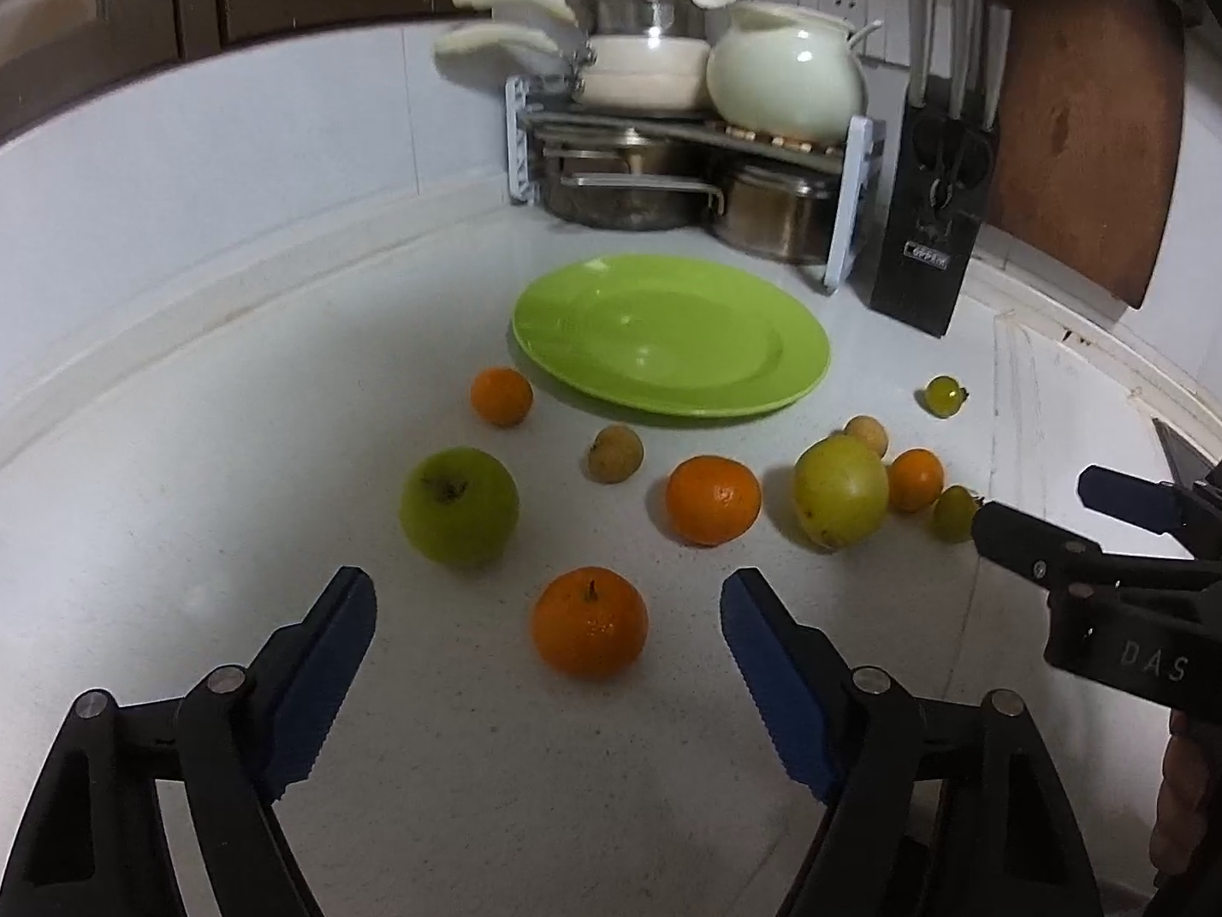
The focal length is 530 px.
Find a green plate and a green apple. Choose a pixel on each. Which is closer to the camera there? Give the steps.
Green plate: at (661, 333), depth: about 35.7 cm
Green apple: at (460, 503), depth: about 19.6 cm
Depths: 19.6 < 35.7
Answer: green apple
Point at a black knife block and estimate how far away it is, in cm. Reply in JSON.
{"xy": [936, 214], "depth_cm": 32.5}
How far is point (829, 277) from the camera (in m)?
0.402
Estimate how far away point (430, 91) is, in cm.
47.7
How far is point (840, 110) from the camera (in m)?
0.336
